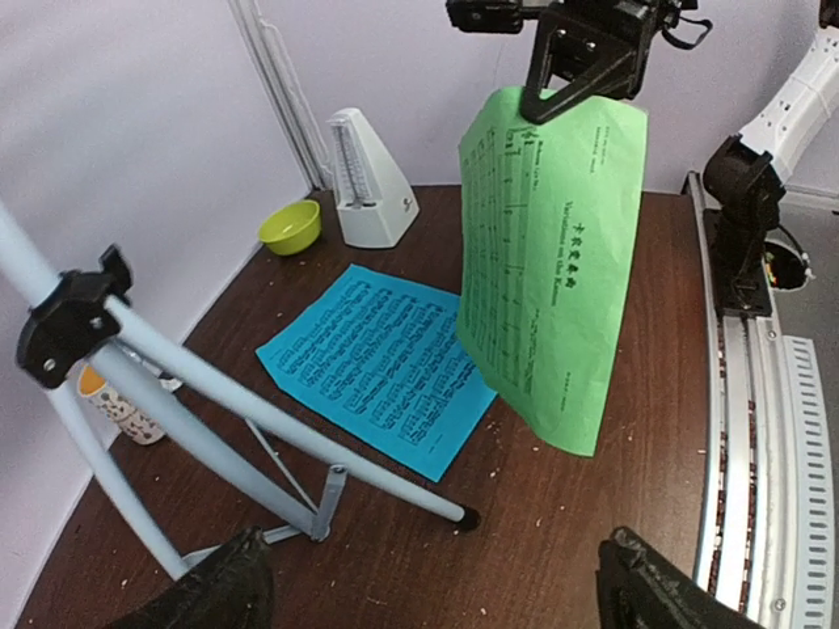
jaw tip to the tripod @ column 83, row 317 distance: 6.4 inches
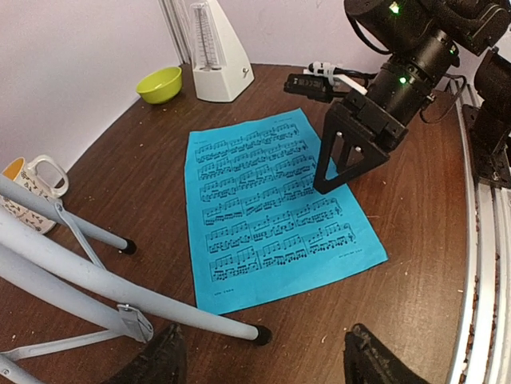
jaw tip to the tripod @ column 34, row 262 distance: 4.1 inches
